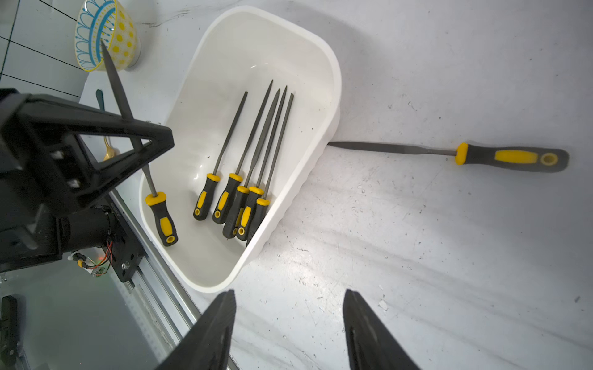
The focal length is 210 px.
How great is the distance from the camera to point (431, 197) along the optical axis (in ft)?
0.610

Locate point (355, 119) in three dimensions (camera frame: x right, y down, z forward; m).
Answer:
(0.067, -0.063, 0.214)

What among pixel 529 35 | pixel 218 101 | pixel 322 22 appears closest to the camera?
pixel 529 35

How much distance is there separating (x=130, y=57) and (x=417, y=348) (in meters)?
0.532

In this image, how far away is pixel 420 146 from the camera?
191 mm

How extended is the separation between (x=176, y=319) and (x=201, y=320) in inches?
12.13

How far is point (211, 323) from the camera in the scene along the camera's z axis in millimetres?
71

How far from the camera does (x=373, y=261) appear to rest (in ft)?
0.666

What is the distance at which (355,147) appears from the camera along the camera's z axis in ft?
0.700

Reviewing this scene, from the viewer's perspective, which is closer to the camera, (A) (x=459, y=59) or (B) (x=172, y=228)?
(A) (x=459, y=59)

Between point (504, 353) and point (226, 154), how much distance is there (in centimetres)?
32.2

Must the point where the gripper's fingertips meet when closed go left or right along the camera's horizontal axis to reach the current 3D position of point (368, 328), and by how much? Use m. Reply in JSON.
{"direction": "right", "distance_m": 0.026}

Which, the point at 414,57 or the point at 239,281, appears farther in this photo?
the point at 239,281

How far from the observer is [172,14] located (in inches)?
13.25

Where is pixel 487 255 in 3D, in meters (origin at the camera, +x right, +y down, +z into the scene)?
(0.161, 0.054, 0.169)

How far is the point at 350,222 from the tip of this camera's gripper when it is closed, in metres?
0.134

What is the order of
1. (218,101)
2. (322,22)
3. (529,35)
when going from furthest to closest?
(218,101) > (322,22) > (529,35)

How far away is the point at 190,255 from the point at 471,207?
27.9 centimetres

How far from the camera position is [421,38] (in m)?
0.194

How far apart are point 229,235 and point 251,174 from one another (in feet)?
0.243

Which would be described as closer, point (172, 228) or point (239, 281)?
point (172, 228)

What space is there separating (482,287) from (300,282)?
16.0cm

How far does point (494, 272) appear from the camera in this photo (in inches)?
6.55

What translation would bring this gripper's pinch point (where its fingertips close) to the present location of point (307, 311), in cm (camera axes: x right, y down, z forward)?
(1.8, 7.9, 13.3)

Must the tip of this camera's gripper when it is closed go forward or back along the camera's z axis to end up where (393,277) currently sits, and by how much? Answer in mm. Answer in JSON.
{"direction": "forward", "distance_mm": 100}

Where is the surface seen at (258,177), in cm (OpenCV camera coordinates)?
(-4.0, -0.9, 25.9)

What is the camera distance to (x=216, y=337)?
72 millimetres
